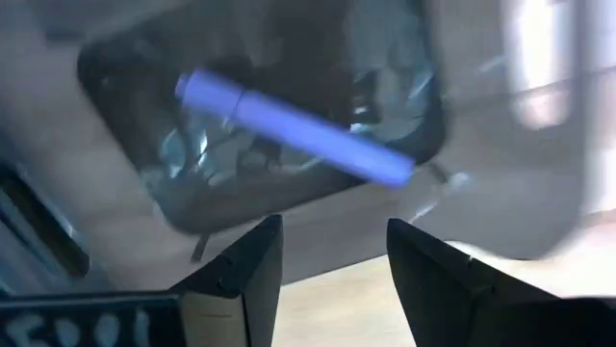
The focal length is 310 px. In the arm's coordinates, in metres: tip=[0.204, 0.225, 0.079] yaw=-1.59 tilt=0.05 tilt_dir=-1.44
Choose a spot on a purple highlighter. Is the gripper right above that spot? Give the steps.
Purple highlighter: pixel (208, 93)
Where the gripper would land: (322, 165)
Offset right in the picture ~ -0.060 m
Offset up in the picture ~ 0.042 m
Picture right, in the arm's axes = (cos(yaw), sin(yaw)) = (cos(-1.59), sin(-1.59)) = (-0.019, -1.000)
Picture up, in the arm's axes = (-sin(yaw), cos(yaw)) = (1.000, -0.019)
Move = offset right * picture right + offset up * picture up = -0.060 * (-0.019, -1.000) + 0.042 * (1.000, -0.019) = (0.043, 0.059) m
Target = tip + move = (0.204, 0.225) + (0.043, 0.059) = (0.247, 0.284) m
Length of the move = sqrt(0.043**2 + 0.059**2) = 0.073 m
Lined up (within 0.02 m)? 0.073 >= 0.02, so no
